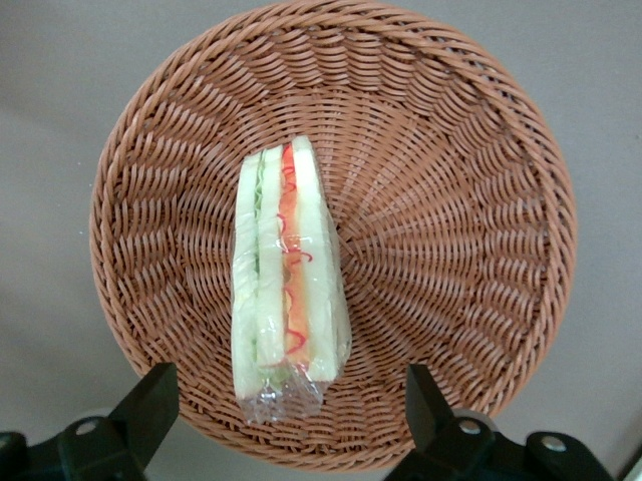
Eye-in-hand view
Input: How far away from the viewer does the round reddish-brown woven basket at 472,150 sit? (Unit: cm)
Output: approximately 24.7cm
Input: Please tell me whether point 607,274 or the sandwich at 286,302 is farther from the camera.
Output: point 607,274
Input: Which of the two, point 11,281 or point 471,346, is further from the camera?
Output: point 11,281
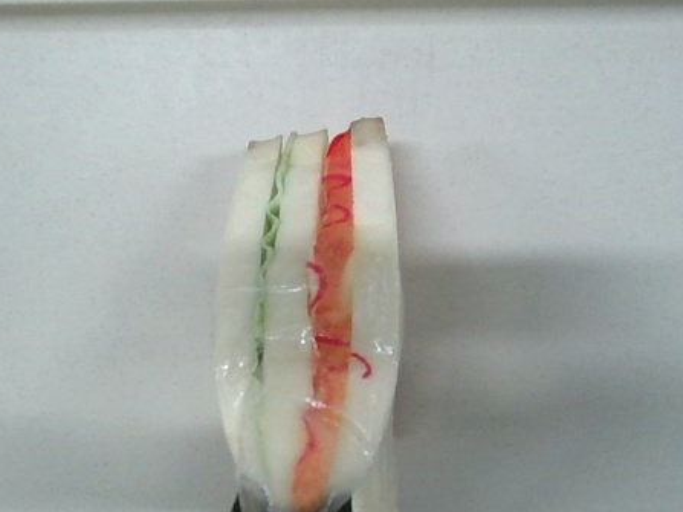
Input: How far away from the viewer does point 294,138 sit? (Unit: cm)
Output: approximately 19.6cm
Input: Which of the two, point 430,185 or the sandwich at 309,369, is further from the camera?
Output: point 430,185
